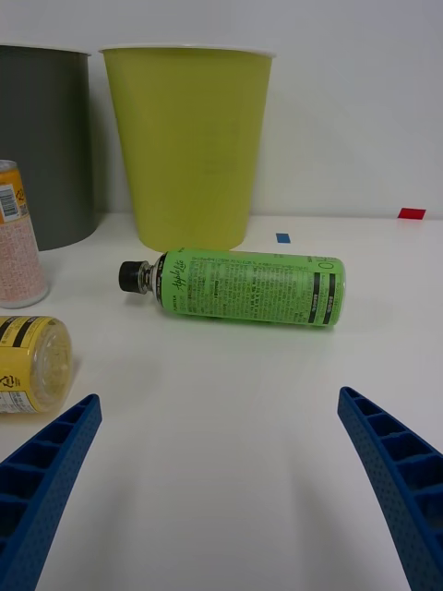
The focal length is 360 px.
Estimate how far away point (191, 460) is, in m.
0.222
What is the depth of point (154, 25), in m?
0.478
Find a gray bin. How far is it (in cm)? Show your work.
Position in the image: (43, 107)
Edge pixels: (40, 48), (51, 248)
Apparent size = √((51 − 40)² + (248 − 48)²) = 200 px
Actual size ≈ 22.7 cm
Depth = focal length × actual size ÷ apparent size = 360 × 22.7 ÷ 200 = 40.9 cm
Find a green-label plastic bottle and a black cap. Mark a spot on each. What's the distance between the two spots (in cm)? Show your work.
Green-label plastic bottle: at (233, 283), depth ≈ 31.4 cm
Black cap: at (129, 273), depth ≈ 34.2 cm
Gap in the image plane ≈ 9.7 cm
Depth gap = 34.2 − 31.4 = 2.8 cm
Straight-line distance = √(gap in the image plane² + depth gap²) = √(9.7² + 2.8²) = 10.1 cm
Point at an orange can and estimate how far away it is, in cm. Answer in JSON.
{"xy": [22, 278], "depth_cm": 34.7}
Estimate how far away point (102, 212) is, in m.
0.622
